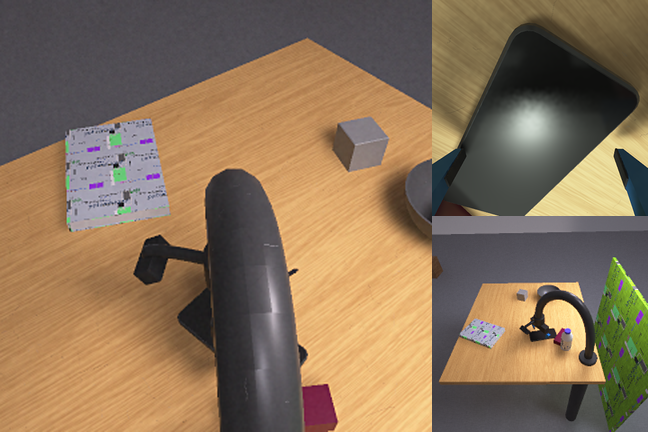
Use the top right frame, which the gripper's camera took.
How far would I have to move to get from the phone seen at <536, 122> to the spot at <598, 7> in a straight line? Roughly 6.4 centimetres
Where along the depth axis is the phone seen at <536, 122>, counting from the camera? Roughly 10.6 centimetres
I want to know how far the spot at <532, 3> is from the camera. Roughly 8.0 centimetres
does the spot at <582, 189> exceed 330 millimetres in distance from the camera No
